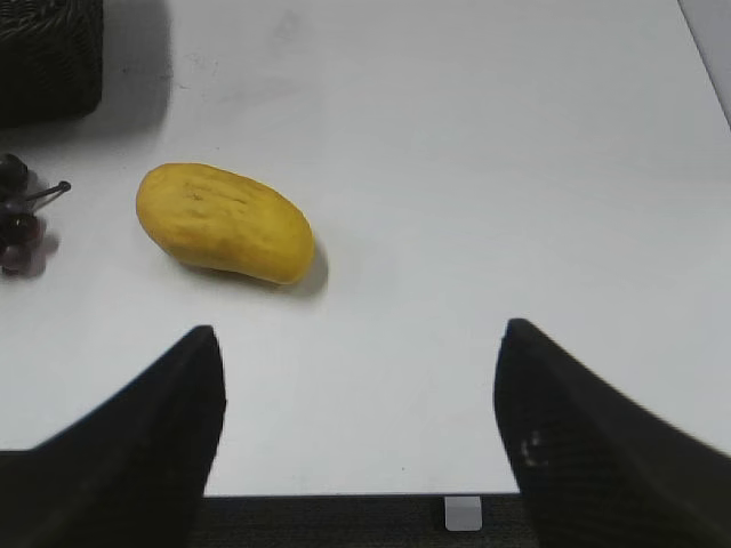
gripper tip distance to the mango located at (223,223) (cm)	21.4
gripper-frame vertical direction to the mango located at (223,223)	down
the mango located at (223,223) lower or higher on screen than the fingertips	higher
